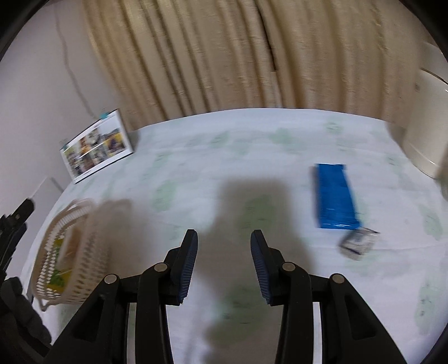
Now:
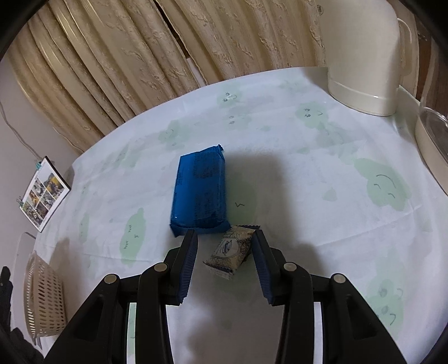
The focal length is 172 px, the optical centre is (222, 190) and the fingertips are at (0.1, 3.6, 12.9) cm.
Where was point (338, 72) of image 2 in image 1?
[416, 139]
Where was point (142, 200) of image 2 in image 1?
[266, 188]
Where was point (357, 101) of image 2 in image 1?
[422, 163]
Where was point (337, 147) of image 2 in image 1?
[409, 192]
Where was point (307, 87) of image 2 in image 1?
[388, 139]
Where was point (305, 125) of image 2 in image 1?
[391, 170]
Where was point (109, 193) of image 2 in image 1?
[212, 170]
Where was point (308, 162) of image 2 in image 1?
[395, 196]
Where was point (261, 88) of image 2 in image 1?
[357, 129]
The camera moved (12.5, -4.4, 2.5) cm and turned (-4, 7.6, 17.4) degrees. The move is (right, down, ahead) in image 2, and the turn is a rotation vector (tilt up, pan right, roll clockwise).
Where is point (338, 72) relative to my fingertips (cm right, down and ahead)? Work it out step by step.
Match in image 1: (416, 139)
Lens distortion: too large to triangulate
Depth ≈ 15.1 cm
Right of the camera ≈ 15.6 cm
Down from the camera ≈ -15.8 cm
From the fingertips = (right, down, depth) − fingertips = (15.6, -15.8, 15.1) − (0.1, 3.6, 12.9) = (15.5, -19.4, 2.2) cm
If I closed now, would that point be between the fingertips? no
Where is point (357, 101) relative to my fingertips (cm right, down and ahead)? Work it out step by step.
Match in image 1: (422, 163)
Lens distortion: too large to triangulate
Depth ≈ 15.1 cm
Right of the camera ≈ 17.8 cm
Down from the camera ≈ -11.7 cm
From the fingertips = (right, down, depth) − fingertips = (17.8, -11.7, 15.1) − (0.1, 3.6, 12.9) = (17.7, -15.3, 2.2) cm
If I closed now, would that point be between the fingertips? no
